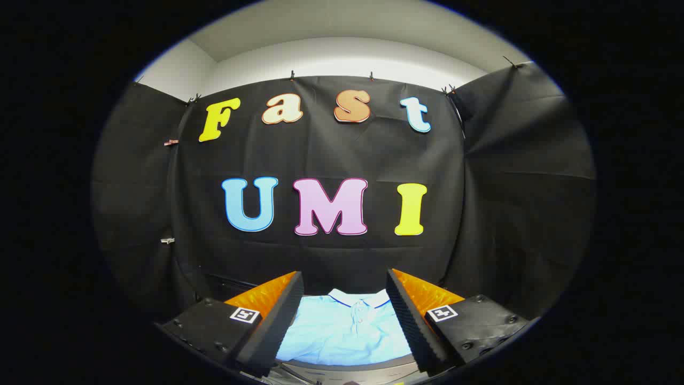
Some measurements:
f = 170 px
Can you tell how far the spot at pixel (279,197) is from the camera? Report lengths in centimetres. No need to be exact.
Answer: I'd say 82 centimetres.
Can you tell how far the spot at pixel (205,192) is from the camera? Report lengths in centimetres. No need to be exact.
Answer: I'd say 76 centimetres.
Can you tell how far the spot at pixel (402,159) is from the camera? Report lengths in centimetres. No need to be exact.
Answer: I'd say 86 centimetres.
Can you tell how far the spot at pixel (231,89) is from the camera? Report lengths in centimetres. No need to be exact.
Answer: I'd say 75 centimetres.
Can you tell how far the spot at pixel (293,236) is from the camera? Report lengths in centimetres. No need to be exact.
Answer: I'd say 83 centimetres.
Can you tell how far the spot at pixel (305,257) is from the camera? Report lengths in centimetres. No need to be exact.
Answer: I'd say 83 centimetres.
